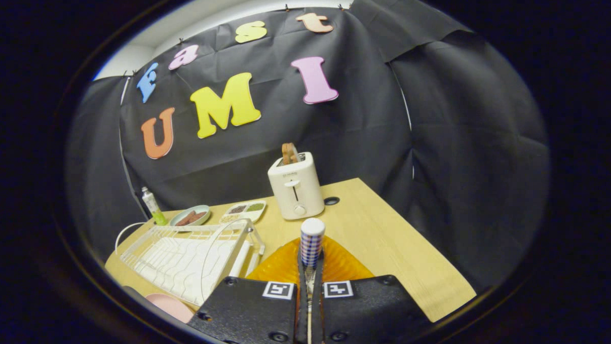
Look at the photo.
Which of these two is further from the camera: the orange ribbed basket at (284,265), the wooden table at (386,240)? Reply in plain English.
Between the orange ribbed basket at (284,265) and the wooden table at (386,240), the one lying at greater depth is the wooden table.
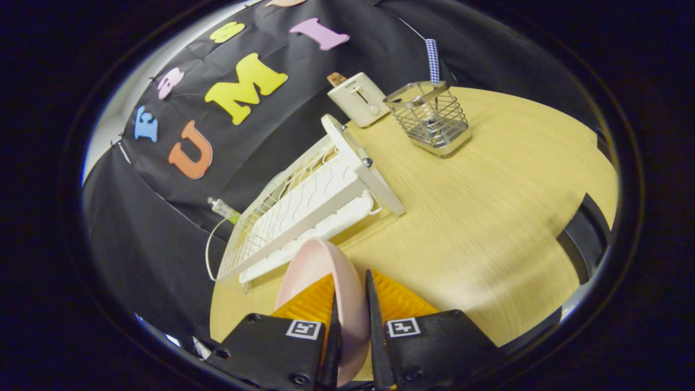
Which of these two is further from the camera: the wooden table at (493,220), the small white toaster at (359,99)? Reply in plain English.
Between the wooden table at (493,220) and the small white toaster at (359,99), the one lying at greater depth is the small white toaster.
